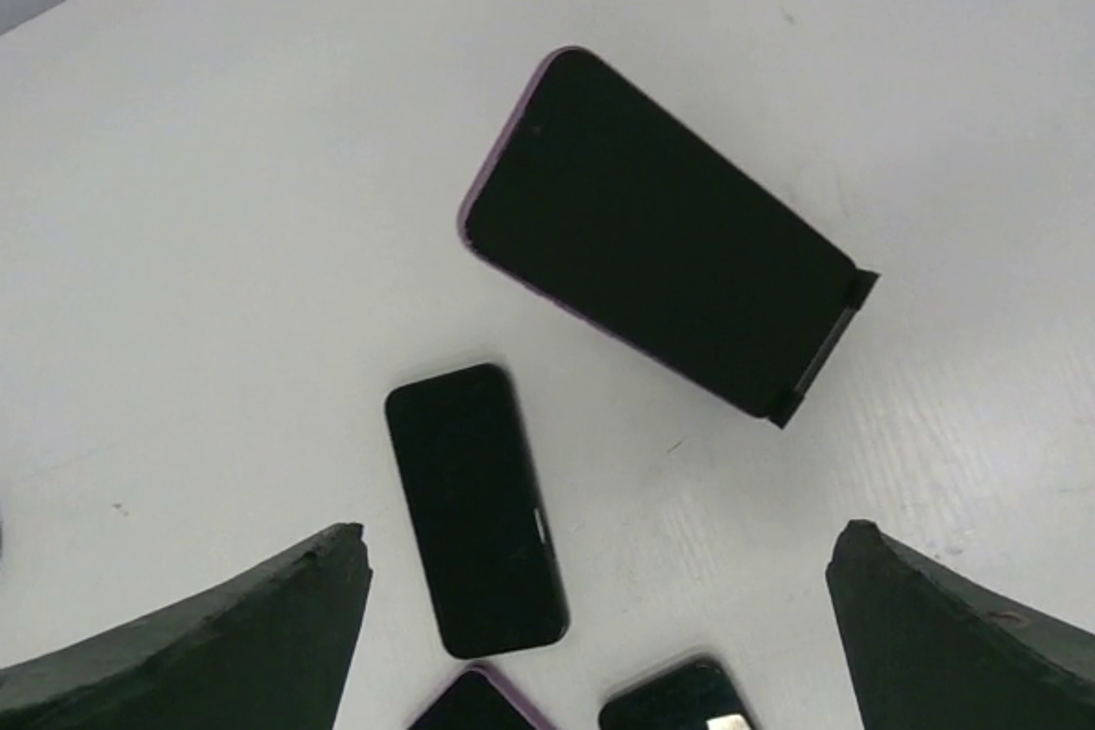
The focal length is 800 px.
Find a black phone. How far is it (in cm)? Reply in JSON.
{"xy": [615, 213], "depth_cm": 26.0}
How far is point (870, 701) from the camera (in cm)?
13.3
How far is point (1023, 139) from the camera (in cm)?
35.3
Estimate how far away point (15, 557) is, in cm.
48.6
